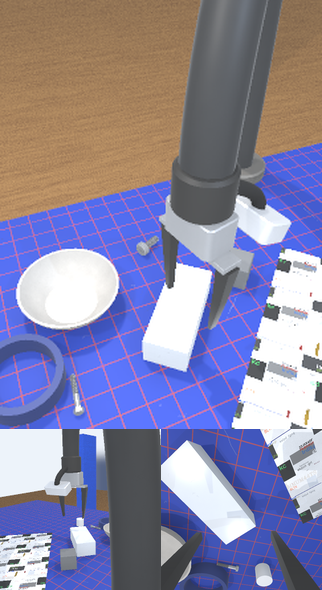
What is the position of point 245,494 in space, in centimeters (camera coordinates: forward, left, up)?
(16.9, -0.6, 2.3)

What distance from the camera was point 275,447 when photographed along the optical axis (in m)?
0.143

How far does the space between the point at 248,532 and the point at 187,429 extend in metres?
0.169

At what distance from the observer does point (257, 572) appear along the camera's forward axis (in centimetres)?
21.3

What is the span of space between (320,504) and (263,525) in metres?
0.097

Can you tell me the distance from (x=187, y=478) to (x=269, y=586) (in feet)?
0.898

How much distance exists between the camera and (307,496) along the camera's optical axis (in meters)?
0.168

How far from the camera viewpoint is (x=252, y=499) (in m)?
0.172

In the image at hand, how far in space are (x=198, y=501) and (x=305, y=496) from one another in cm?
15.4

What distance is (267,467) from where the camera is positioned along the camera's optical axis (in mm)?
154

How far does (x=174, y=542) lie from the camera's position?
0.201m

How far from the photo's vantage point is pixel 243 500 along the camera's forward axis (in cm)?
17.3

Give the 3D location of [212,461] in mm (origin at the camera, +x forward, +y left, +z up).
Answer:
(150, 38, 64)

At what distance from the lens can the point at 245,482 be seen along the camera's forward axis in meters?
0.162

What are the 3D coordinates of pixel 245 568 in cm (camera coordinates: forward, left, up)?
(23.0, -0.8, -12.1)

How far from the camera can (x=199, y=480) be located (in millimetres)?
125
